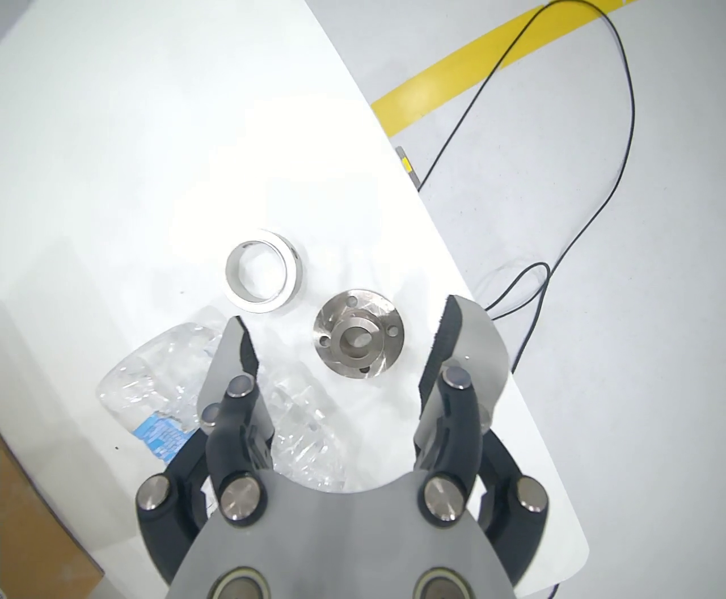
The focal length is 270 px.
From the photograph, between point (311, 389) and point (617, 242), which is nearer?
point (311, 389)

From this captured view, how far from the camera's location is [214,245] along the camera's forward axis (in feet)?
0.573

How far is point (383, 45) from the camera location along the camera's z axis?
0.666 metres

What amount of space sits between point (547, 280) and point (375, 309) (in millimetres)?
691

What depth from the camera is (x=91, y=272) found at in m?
0.185

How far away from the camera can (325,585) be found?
47 millimetres

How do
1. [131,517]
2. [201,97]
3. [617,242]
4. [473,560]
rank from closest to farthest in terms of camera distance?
[473,560] → [201,97] → [131,517] → [617,242]

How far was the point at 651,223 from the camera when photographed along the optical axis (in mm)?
638

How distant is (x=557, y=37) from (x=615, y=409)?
98.3 cm

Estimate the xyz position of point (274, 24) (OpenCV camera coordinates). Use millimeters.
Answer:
(-48, -163, 150)

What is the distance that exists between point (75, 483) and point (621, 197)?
1086 mm

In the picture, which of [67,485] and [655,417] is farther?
[655,417]

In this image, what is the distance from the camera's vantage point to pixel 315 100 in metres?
0.155

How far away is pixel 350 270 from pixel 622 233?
33.01 inches

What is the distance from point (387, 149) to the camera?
15.6 centimetres

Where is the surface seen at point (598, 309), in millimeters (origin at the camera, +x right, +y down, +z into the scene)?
(615, 26, 672)

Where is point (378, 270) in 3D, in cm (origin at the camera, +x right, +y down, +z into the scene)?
(1.3, -1.7, 16.8)

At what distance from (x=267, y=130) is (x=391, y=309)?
131mm

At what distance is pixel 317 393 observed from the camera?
0.610 ft

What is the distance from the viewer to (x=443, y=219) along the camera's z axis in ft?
2.287

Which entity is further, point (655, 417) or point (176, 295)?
point (655, 417)

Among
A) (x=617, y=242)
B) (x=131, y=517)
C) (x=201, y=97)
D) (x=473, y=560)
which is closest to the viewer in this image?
(x=473, y=560)

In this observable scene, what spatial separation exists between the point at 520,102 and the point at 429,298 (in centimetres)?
78.3
